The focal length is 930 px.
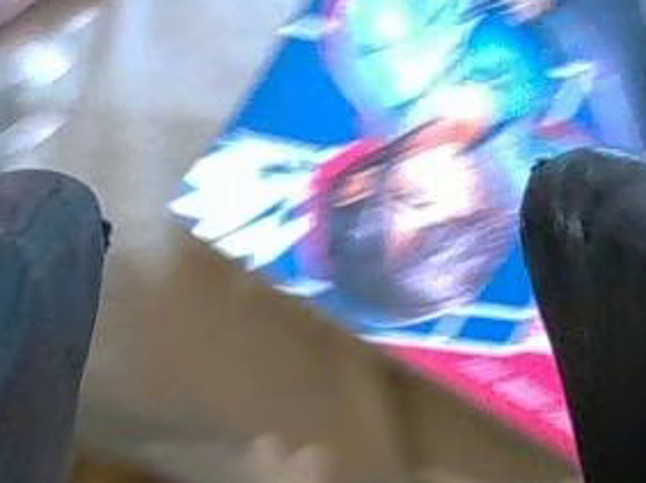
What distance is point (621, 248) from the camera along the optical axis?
0.079 metres

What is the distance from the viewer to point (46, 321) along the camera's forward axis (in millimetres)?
73

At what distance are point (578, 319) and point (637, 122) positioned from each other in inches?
7.01

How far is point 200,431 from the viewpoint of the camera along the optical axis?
0.287 metres

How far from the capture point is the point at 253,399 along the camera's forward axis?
0.275m

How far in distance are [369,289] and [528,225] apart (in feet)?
0.435

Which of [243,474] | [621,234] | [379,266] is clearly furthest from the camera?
[243,474]

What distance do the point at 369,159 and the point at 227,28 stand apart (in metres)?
0.058

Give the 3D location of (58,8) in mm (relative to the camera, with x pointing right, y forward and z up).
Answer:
(-79, 270, 69)

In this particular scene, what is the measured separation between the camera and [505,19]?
258 mm

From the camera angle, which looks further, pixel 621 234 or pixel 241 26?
pixel 241 26

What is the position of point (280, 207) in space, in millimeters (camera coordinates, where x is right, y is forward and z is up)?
(-12, 242, 9)

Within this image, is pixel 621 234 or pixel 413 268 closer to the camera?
pixel 621 234

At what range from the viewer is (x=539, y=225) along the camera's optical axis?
0.101 m

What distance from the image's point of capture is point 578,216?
0.089 meters

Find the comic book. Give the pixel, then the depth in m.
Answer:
(585,30), 0.256 m

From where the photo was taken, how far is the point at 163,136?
26.1cm

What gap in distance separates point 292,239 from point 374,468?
0.083 meters
